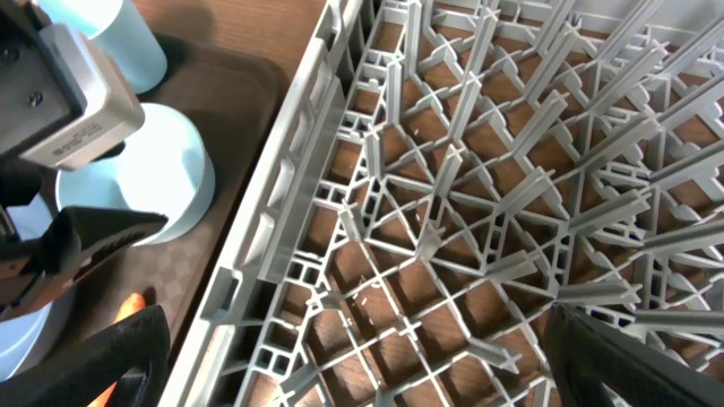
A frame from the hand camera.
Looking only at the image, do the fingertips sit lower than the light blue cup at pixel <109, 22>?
Yes.
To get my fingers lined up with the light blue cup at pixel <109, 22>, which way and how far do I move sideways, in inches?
Left by 7.6 inches.
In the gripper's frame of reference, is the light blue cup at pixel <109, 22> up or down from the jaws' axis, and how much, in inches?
Up by 3.2 inches.
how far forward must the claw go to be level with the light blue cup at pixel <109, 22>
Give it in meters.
Roughly 0.238 meters.
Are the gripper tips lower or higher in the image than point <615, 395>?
Higher.
